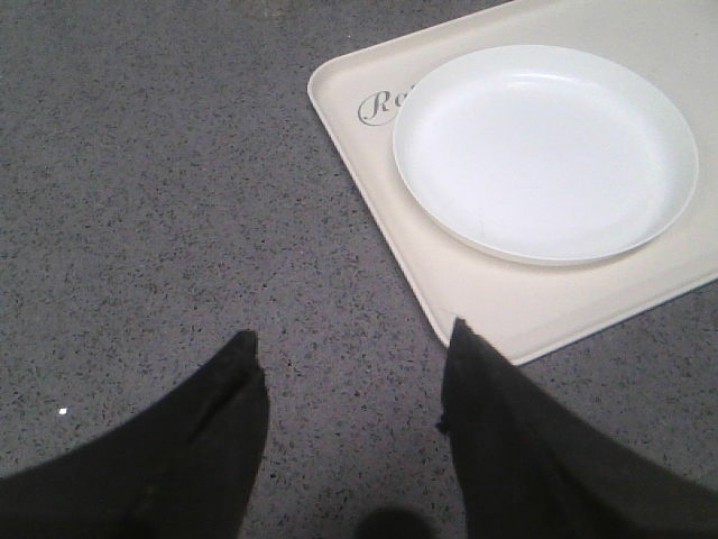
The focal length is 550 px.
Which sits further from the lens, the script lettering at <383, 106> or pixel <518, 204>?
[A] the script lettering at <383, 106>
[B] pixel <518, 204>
A
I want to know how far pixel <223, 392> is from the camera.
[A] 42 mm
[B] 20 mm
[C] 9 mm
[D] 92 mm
D
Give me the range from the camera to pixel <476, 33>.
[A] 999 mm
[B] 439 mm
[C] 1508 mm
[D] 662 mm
B
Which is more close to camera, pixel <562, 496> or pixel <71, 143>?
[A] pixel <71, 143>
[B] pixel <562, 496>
B
